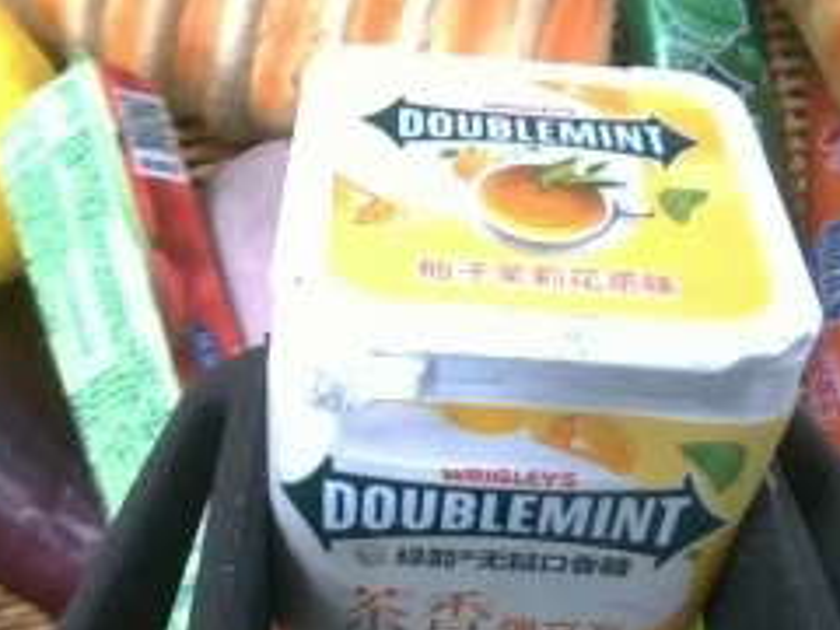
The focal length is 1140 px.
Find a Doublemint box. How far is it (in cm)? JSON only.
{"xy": [533, 449], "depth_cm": 10.2}
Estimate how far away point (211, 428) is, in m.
0.125
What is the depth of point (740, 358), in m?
0.096
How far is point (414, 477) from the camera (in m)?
0.105
